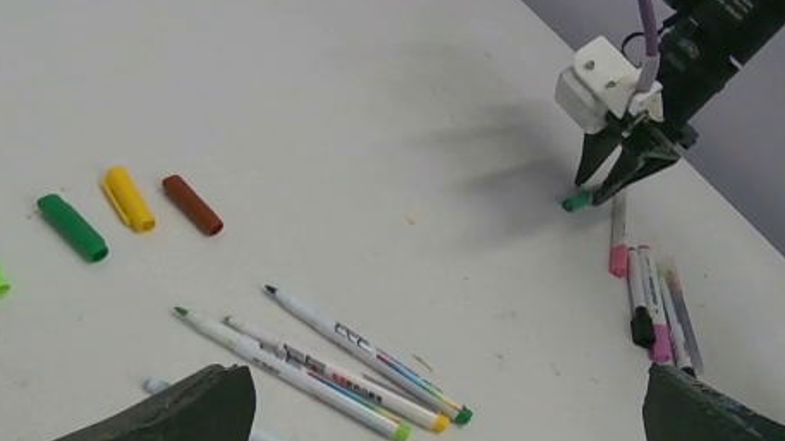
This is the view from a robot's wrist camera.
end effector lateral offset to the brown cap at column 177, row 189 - 15.5cm left
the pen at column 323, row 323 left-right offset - 6.8cm left
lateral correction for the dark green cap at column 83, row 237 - left
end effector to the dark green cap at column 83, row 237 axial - 15.4cm
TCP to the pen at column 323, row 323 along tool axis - 14.5cm
